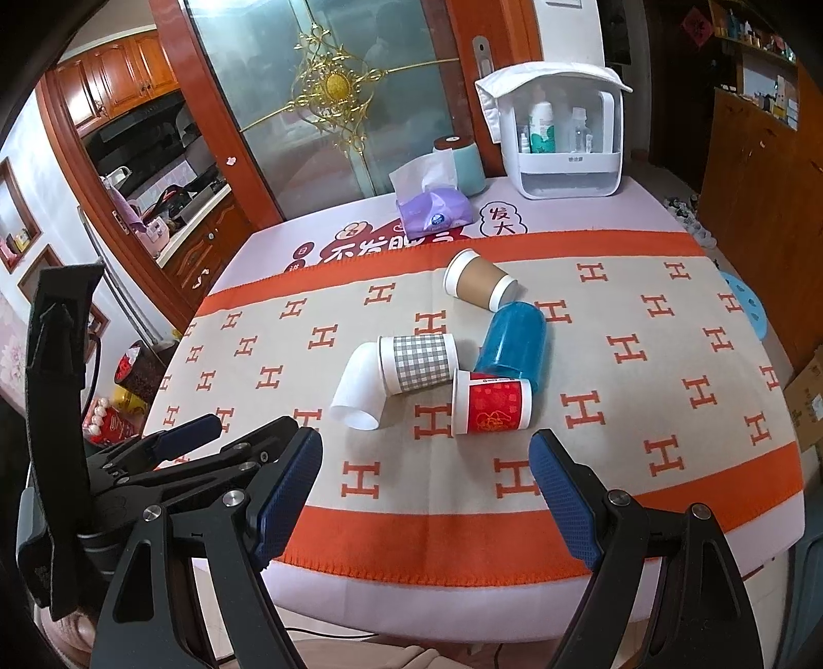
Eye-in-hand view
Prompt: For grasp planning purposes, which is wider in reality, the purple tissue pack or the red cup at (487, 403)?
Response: purple tissue pack

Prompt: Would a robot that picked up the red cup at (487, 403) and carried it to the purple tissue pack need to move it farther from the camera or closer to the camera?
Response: farther

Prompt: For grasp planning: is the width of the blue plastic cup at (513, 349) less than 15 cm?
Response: yep

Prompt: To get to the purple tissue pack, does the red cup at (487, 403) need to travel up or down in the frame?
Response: up

